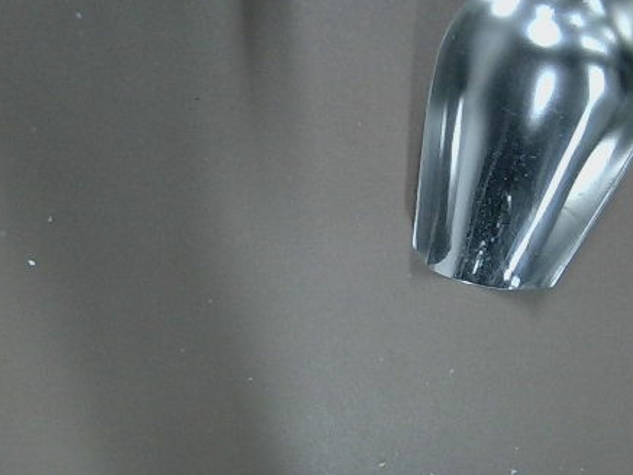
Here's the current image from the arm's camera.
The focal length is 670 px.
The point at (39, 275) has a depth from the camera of 0.330 m.
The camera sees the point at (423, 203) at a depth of 0.309 m.
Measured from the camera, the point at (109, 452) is 0.340 m away.
